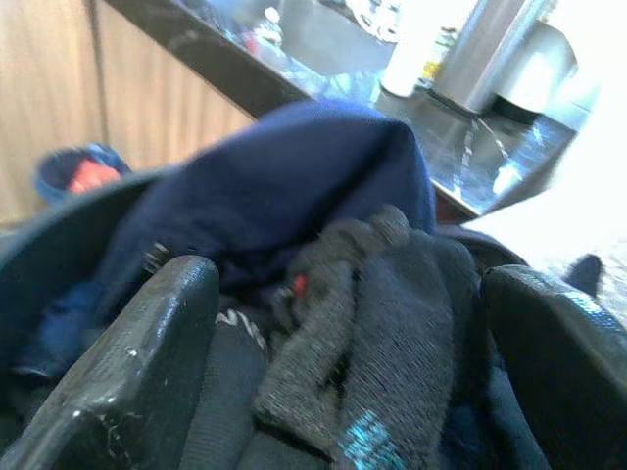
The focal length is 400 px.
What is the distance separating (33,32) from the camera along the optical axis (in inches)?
30.97

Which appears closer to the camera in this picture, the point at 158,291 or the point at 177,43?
the point at 158,291

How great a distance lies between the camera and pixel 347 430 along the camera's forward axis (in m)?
0.078

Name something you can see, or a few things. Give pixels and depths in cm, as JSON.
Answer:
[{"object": "grey knitted garment", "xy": [393, 323], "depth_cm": 9.3}]

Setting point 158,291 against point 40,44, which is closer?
point 158,291

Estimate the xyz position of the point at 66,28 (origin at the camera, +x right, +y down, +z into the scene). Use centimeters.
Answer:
(-51.3, -43.1, 80.7)

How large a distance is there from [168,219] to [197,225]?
0.015 m

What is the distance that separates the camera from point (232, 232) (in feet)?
0.638

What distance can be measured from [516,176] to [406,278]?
584mm

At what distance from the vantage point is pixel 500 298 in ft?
0.303

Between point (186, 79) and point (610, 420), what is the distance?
0.799 metres

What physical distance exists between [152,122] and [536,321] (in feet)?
2.992

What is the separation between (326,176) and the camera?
0.570 feet

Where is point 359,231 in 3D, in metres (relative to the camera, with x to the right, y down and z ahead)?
(0.015, -0.002, 0.137)

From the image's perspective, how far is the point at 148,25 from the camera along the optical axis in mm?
795

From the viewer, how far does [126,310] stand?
0.235ft

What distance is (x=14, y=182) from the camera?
905 mm

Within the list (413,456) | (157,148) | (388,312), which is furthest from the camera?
(157,148)
